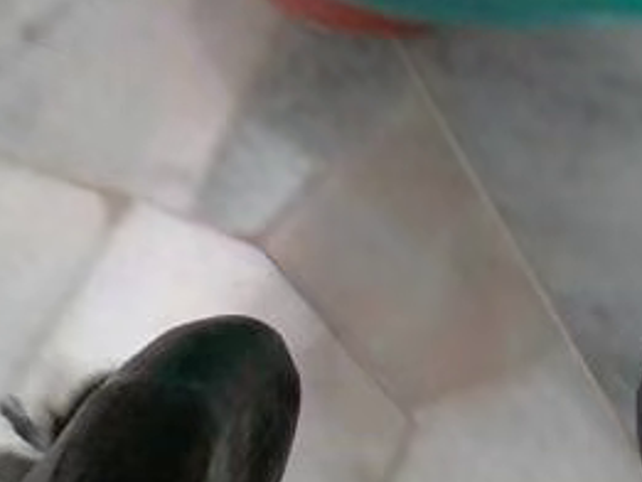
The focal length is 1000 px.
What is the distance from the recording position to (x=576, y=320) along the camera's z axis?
2.098 feet

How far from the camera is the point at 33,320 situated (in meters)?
0.636

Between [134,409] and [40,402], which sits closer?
[134,409]

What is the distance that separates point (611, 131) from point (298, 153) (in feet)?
0.678

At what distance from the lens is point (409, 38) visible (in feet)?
2.120

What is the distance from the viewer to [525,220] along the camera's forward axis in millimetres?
642

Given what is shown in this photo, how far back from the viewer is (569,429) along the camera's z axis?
0.637 metres

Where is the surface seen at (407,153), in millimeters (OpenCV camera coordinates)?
(57, -56, 644)

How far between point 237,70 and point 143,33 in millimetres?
63

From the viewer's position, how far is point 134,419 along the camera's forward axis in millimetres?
72

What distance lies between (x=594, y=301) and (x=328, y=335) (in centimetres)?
17.7

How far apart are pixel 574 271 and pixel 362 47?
20.2 cm

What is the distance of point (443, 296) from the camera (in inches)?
25.24

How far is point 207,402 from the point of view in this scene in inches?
2.99

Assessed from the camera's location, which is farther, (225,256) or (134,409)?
(225,256)

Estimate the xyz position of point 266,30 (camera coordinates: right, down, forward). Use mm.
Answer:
(-34, -135, 646)

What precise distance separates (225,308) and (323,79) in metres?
0.161

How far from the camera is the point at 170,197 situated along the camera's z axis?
2.104 ft

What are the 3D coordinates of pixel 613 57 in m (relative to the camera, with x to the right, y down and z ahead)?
(0.194, -0.121, 0.647)

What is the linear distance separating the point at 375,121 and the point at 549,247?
0.141 metres
